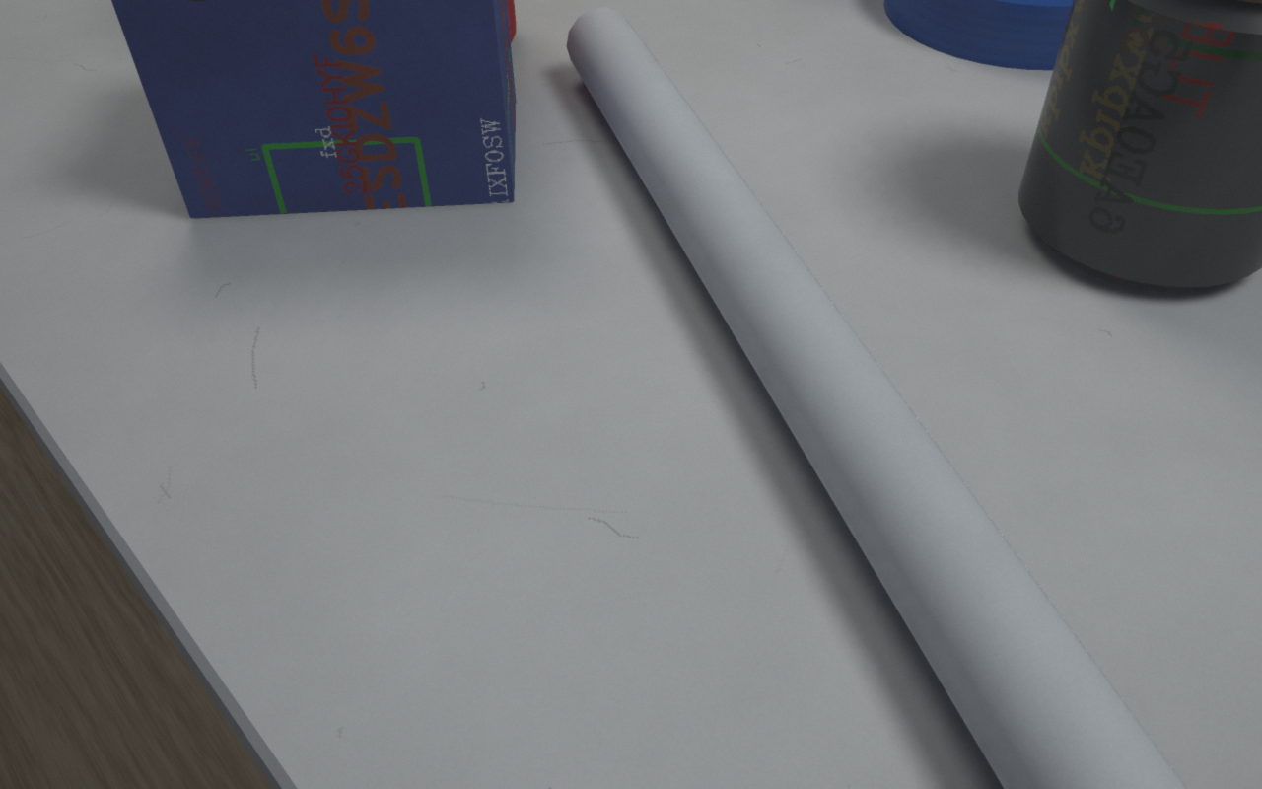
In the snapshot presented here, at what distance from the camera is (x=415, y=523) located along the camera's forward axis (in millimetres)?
231

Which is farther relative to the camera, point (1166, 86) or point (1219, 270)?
point (1219, 270)

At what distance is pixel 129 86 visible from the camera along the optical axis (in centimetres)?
38.3

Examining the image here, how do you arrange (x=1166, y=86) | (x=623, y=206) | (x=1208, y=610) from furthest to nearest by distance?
(x=623, y=206), (x=1166, y=86), (x=1208, y=610)

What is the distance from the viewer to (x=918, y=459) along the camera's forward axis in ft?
0.684

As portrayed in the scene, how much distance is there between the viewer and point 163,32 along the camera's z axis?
0.278m

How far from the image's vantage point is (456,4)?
279 millimetres

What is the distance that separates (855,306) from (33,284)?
9.17 inches

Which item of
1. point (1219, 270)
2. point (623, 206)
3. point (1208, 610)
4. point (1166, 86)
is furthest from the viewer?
point (623, 206)

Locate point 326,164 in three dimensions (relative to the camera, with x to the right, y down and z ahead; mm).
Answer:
(-91, -69, 309)

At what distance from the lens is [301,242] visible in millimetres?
310

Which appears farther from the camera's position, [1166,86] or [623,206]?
[623,206]

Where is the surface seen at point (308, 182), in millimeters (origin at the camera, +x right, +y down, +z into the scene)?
(-98, -64, 313)

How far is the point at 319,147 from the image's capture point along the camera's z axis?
12.02 inches

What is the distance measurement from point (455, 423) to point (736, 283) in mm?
78

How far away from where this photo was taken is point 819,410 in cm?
22.5

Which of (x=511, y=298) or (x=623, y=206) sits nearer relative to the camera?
(x=511, y=298)

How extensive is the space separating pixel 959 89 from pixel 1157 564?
21.2 centimetres

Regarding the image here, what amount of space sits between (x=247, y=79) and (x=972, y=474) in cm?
22.0

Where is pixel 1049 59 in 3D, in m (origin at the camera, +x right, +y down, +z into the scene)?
(0.154, -0.123, 0.380)

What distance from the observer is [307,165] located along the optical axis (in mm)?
309

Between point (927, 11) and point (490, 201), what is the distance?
0.624ft
